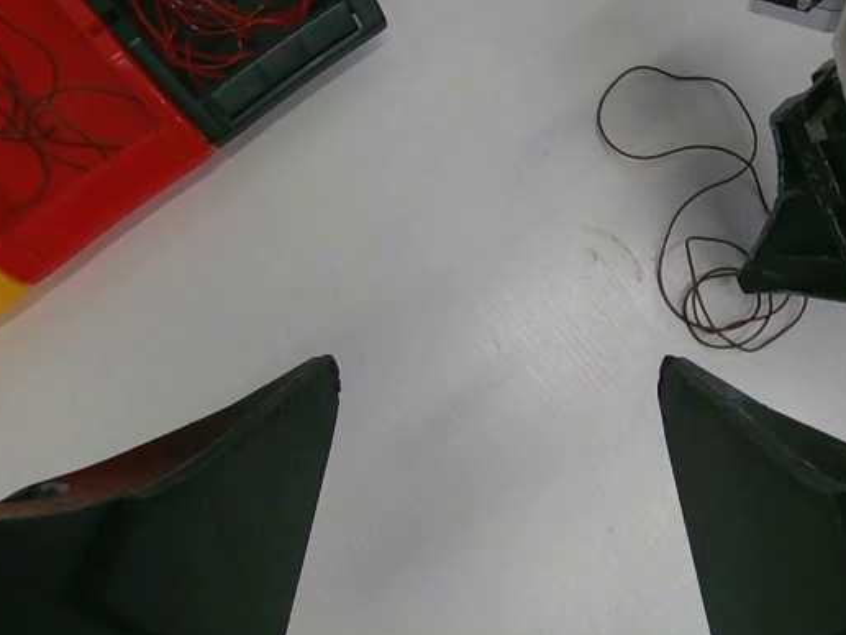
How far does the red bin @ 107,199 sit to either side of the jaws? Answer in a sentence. It's 8.2 in to the left.
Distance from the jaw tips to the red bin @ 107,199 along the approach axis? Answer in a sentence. I'd say 6.7 in.
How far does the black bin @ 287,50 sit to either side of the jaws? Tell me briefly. Estimate: 4.5 in to the left.
